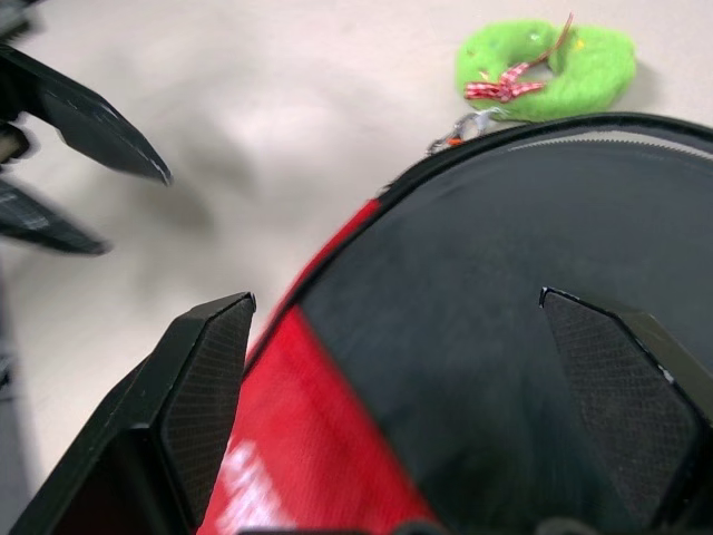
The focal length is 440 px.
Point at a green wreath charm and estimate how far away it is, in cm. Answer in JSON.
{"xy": [591, 60], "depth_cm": 21.7}
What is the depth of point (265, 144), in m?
0.269
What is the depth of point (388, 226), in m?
0.188
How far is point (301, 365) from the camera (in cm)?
15.6
